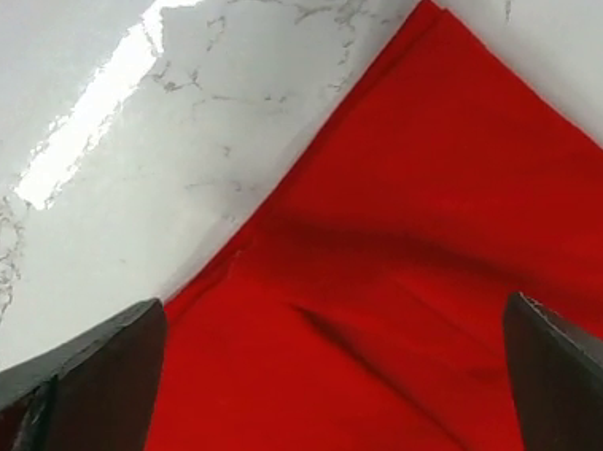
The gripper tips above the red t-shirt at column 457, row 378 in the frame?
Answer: yes
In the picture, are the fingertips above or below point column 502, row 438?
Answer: above
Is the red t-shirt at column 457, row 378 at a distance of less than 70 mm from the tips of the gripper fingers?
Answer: no
